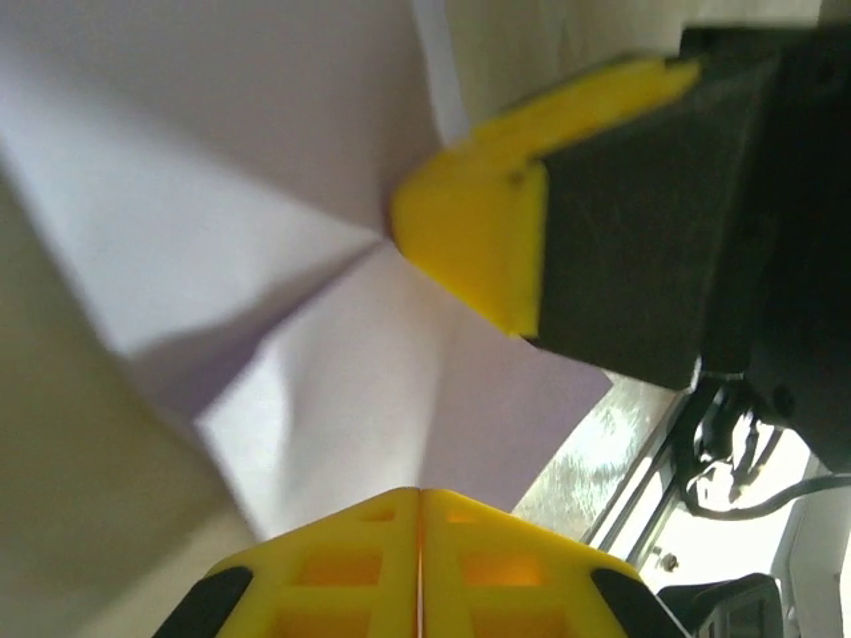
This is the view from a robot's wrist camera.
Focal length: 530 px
How far past the fingertips, in the pointing direction, is the paper seen at 208,153?
A: 15 mm
B: 48 mm
C: 26 mm
=> C
Which way to the paper seen at 208,153 from the tool tip, left or right?
A: right
B: left
=> B
quick one: wrist camera frame, up or down for the fingers to point at the paper seen at 208,153
A: down
B: up
=> B
